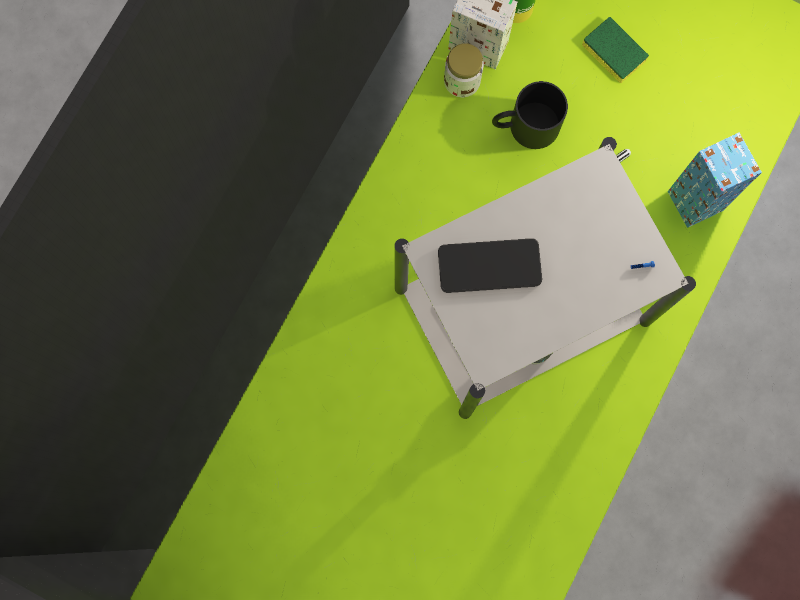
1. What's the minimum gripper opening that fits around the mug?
0.11 m, roughly.
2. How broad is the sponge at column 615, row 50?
Close to 0.07 m.
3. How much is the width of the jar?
About 0.06 m, judging by the image.
